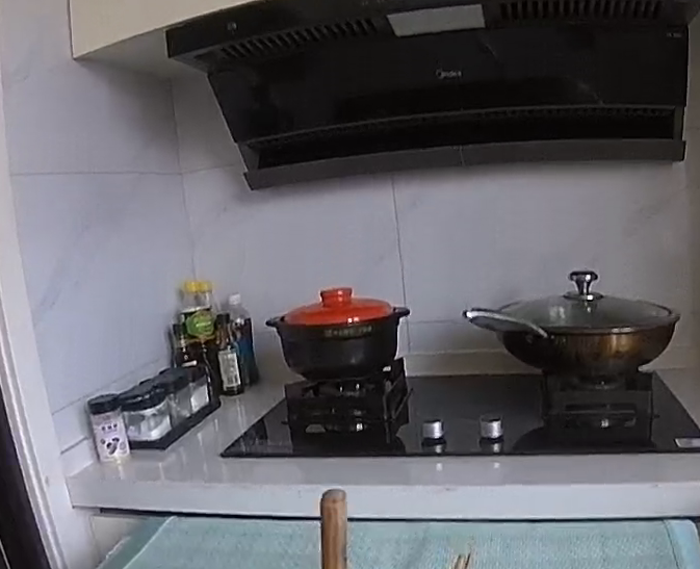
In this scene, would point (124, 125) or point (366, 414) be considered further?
point (124, 125)

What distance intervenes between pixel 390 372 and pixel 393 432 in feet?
0.529

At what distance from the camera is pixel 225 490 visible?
2.867 ft

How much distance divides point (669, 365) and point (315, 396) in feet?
2.507

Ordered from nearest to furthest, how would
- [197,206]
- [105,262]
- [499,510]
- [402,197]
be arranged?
[499,510] → [105,262] → [402,197] → [197,206]

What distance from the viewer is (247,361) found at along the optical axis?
4.620 ft

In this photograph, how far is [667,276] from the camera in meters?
1.240

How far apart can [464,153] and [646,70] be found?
39.5 cm

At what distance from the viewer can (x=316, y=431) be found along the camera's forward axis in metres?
1.055

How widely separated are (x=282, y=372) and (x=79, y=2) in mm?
931

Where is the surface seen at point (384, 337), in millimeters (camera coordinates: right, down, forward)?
(59, 92, 1107)

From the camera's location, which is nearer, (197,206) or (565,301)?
(565,301)

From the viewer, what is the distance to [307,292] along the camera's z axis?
4.717 feet

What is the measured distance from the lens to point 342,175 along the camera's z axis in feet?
4.320

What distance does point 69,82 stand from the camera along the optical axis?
1.071m

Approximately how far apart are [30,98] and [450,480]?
909 millimetres

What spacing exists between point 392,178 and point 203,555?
0.879 metres

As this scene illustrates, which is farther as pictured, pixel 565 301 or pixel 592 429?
pixel 565 301

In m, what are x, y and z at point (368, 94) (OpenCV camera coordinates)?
(0.037, -0.367, 1.187)

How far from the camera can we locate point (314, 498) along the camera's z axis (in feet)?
2.750

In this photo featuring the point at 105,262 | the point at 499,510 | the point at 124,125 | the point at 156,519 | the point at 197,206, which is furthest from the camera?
the point at 197,206

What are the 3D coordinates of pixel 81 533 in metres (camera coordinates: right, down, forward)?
(-0.460, 0.405, 0.957)

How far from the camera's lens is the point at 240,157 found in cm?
144.1
